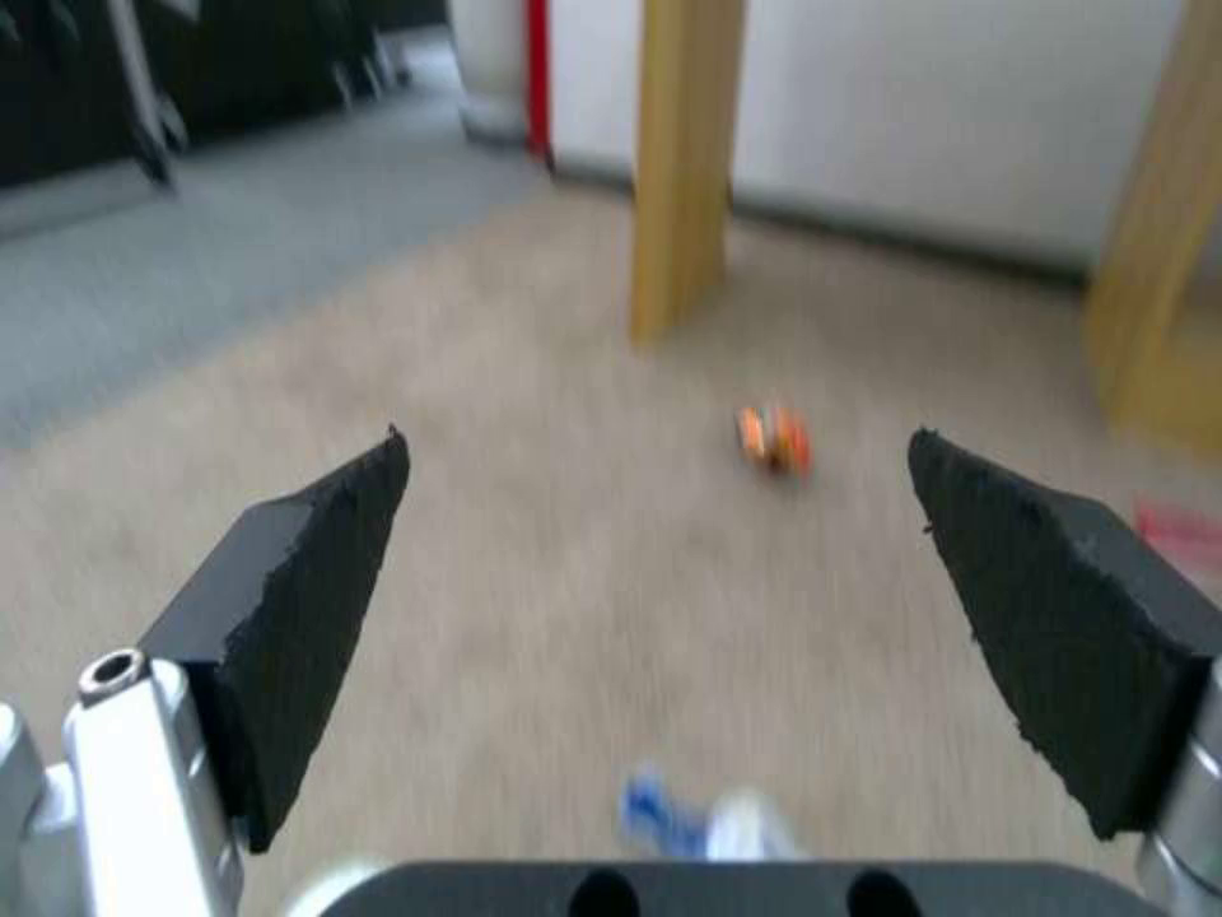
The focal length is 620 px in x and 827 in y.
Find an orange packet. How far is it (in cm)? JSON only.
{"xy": [774, 438], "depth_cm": 70.9}
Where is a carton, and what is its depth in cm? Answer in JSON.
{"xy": [694, 820], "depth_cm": 43.1}
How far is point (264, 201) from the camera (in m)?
1.449
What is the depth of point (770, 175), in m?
1.384
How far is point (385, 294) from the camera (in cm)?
107.9
